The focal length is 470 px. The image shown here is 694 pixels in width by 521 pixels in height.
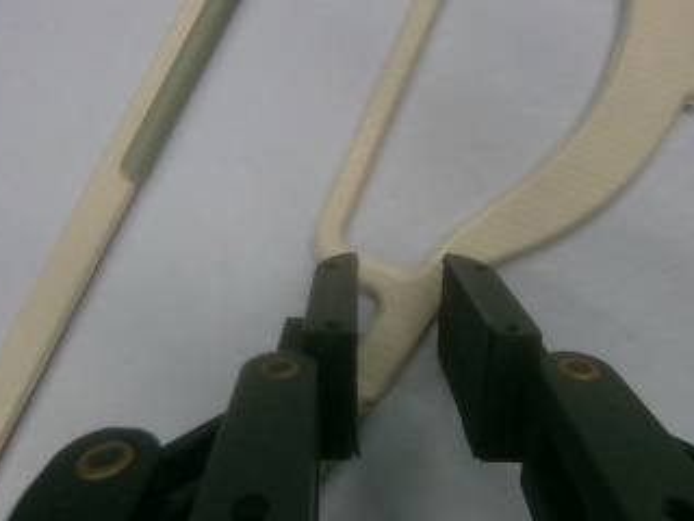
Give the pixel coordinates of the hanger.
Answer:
(558, 185)

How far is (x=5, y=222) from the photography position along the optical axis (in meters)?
0.125

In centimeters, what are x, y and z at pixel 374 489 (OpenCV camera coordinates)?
(0.6, 5.2, 10.7)

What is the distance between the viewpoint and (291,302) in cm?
11.5

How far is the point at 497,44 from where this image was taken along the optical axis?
0.122 m

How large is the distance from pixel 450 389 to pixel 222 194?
0.073 m

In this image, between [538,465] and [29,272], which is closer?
[538,465]

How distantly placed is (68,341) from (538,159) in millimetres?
126

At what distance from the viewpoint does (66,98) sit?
0.422ft

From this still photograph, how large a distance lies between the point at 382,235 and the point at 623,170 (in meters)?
0.062

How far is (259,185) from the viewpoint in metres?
0.121

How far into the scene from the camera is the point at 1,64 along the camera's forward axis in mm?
132

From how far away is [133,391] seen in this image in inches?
4.52

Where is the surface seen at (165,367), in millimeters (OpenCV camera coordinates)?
(-44, 26, 115)

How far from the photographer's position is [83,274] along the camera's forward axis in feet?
0.396

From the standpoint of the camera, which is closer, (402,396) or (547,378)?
(547,378)

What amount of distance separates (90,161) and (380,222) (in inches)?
3.09
